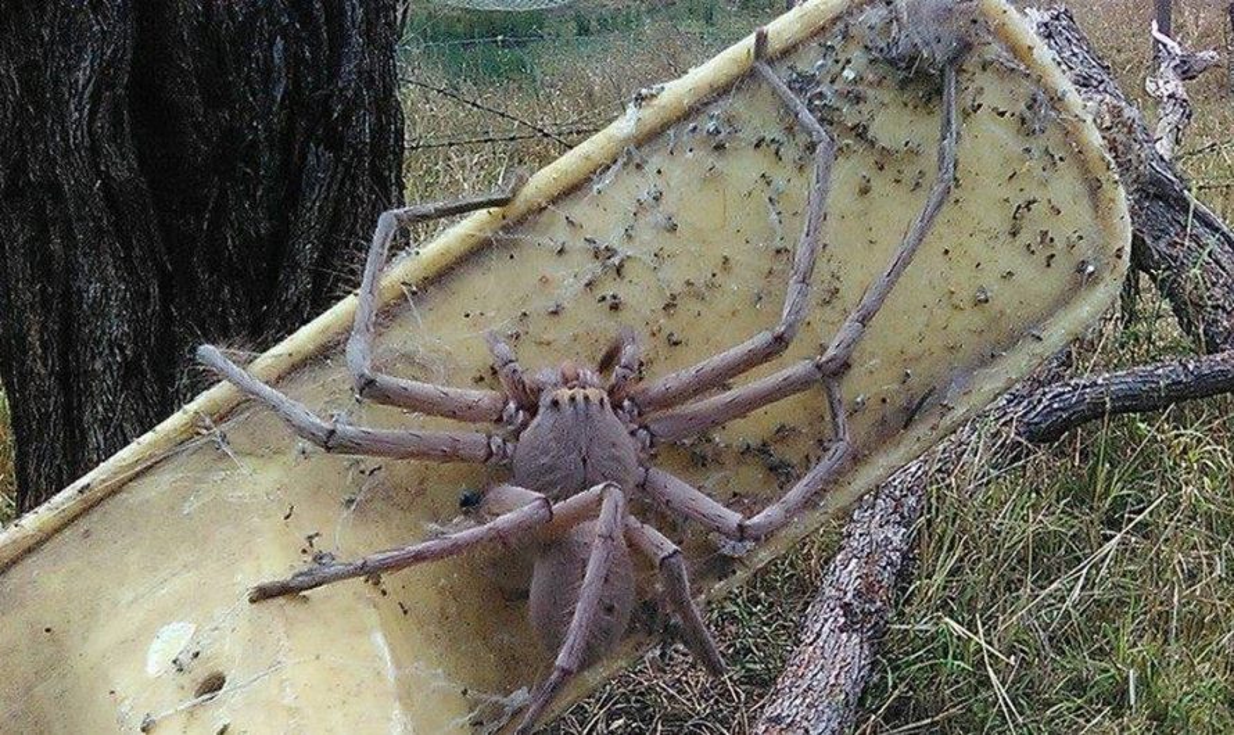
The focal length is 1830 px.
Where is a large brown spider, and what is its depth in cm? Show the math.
Position in the image: (598, 437)
Endpoints: (254, 598), (947, 193)
Apparent size = √((947 - 254)² + (598 - 193)²) = 803 px
Actual size ≈ 12.5 cm
Depth = focal length · actual size / apparent size = 1830 · 12.5 / 803 = 28.5 cm
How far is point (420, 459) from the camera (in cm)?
27.9
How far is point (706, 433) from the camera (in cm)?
29.4
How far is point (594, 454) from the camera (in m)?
0.289
